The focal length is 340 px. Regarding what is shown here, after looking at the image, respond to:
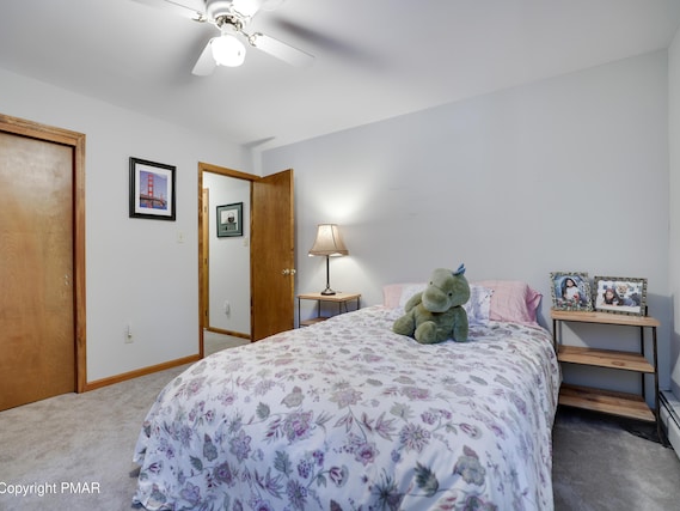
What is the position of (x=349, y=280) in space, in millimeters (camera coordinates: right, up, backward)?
(93, -252, -3466)

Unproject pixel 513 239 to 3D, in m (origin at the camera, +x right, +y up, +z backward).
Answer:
(1.31, 0.12, -2.62)

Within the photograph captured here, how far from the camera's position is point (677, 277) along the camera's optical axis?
204 centimetres

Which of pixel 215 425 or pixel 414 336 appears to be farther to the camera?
pixel 414 336

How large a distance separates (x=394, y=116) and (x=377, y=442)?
2856 mm

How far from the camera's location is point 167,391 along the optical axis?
1.47 m

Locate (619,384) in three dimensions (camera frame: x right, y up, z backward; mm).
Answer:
(1835, -847, -2298)

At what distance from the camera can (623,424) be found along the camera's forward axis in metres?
2.15

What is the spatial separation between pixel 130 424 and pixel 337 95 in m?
2.72

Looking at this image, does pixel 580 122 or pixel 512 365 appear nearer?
pixel 512 365

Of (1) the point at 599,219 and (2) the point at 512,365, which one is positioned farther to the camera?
(1) the point at 599,219

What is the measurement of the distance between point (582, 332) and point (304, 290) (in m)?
2.52

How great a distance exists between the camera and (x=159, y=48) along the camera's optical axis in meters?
2.02

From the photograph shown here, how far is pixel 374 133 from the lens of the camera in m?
3.28

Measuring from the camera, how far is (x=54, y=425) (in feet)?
6.91

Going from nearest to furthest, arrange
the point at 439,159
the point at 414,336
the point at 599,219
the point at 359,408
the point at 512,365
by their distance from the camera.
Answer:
the point at 359,408
the point at 512,365
the point at 414,336
the point at 599,219
the point at 439,159

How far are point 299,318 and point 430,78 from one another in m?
2.63

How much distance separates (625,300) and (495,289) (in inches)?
28.7

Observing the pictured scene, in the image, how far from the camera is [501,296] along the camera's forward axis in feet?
7.86

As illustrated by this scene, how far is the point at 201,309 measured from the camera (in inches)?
136

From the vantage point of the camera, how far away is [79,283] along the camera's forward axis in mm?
2598

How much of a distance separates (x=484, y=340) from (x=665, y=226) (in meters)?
1.43

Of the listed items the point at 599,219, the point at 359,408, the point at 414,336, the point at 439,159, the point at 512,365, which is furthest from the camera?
the point at 439,159
